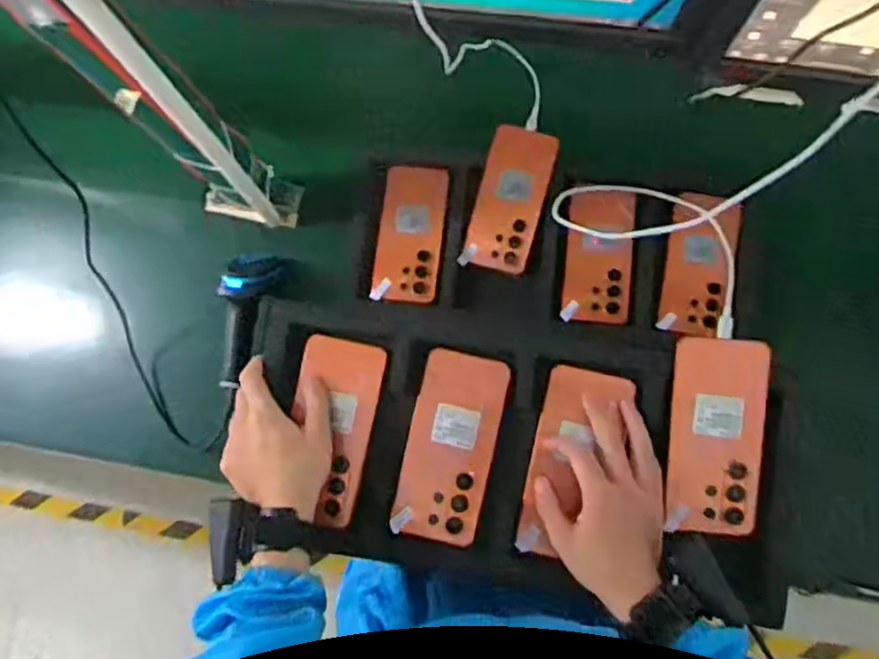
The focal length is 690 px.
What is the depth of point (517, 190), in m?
0.84
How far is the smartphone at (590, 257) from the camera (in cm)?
82.9
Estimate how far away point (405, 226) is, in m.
0.86
